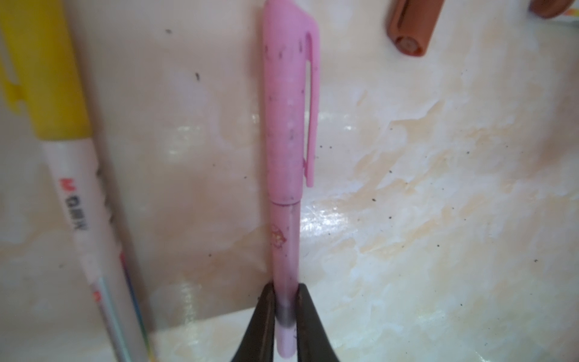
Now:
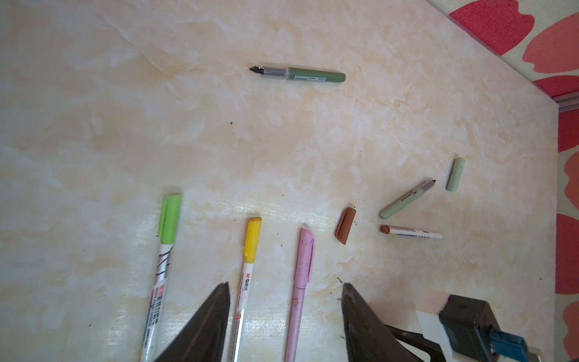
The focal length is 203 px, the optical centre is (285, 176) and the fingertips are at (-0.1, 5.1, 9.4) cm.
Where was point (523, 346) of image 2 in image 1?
out of view
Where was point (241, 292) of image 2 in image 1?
[72, 235]
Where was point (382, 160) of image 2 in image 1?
out of view
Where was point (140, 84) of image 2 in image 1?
out of view
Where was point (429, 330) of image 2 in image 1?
out of view
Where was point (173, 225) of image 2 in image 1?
out of view
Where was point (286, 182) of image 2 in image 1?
out of view
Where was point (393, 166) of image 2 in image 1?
out of view
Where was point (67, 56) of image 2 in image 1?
out of view
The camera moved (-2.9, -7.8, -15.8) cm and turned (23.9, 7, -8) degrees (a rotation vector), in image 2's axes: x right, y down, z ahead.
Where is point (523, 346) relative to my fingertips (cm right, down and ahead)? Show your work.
Match in image 1: out of view, so can't triangulate
Depth by eye ≈ 13.5 cm
Right of the camera ≈ 15.9 cm
Down from the camera ≈ 10.6 cm
Offset = (right, down, depth) − fingertips = (15.9, 10.6, 13.5) − (-0.1, 5.1, 9.4) = (16.0, 5.5, 4.1) cm
Between the fingers? no
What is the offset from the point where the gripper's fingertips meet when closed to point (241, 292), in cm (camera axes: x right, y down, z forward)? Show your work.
Match in image 1: (72, 235)
Lens distortion: small
Corrected for the turn = (72, 235) rotated by (-23.9, -7, 8) degrees = (-69, 319)
Shift in x = -69 − 241 = -310 px
Pixels from centre = -69 − 285 = -354 px
Depth = (focal length × move right − pixels from centre × move ahead) / shift = (203 × (-2.9) − (-354) × (-15.8)) / (-310) = (-588.7 − 5593.2) / (-310) = -6181.9 / (-310) = 19.9 cm
Right of the camera ≈ -4.3 cm
Down from the camera ≈ 10.6 cm
Offset = (right, down, depth) − fingertips = (-4.3, 10.6, 19.9) − (-0.1, 5.1, 9.4) = (-4.2, 5.5, 10.5) cm
Between the fingers? no
